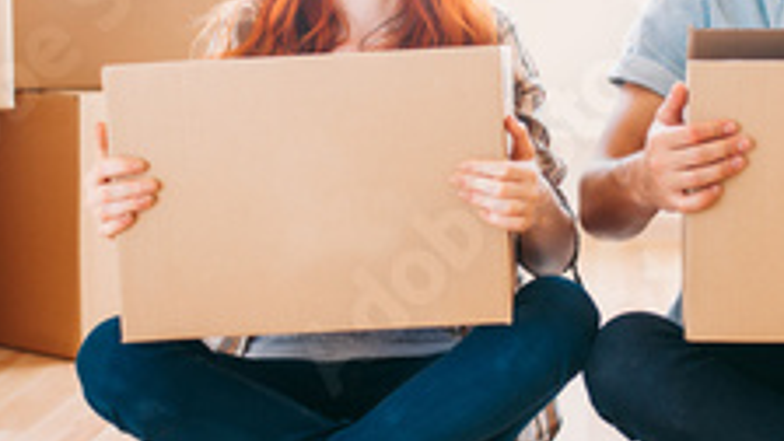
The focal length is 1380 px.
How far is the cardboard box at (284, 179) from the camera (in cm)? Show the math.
Edge pixels: (109, 153), (508, 153)
Actual size ≈ 31.2 cm
Size in the image = 508 − 109 = 399 px
Depth = focal length × actual size ÷ size in the image = 1380 × 31.2 ÷ 399 = 107.9 cm
